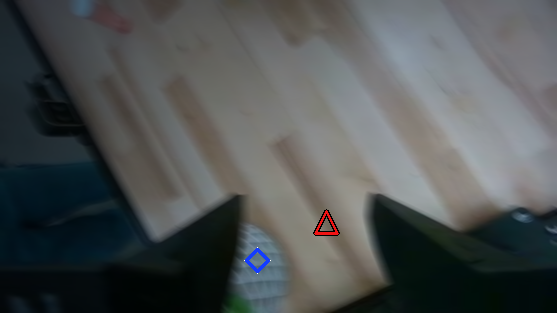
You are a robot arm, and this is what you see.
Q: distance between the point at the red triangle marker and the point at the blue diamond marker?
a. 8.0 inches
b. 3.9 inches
b
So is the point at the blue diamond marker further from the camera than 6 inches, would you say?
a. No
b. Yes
b
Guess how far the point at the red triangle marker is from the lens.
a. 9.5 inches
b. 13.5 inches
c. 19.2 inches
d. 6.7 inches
b
